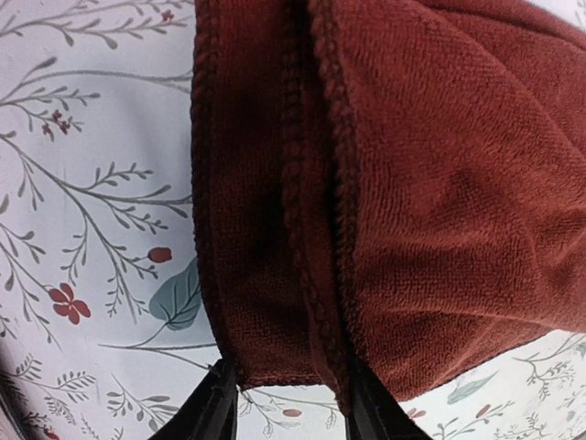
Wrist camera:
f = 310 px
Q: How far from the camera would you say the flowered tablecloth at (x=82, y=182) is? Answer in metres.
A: 0.088 m from the camera.
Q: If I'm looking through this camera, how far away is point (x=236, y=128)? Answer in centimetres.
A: Roughly 8.8 cm from the viewpoint.
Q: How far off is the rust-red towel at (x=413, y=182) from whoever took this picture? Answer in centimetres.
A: Somewhere near 9.0 cm.
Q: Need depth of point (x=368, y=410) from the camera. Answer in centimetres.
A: Roughly 6.8 cm from the viewpoint.
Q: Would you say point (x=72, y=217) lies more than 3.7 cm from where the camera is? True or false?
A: true
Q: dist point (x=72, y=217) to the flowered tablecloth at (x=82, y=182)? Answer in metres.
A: 0.013 m or so.
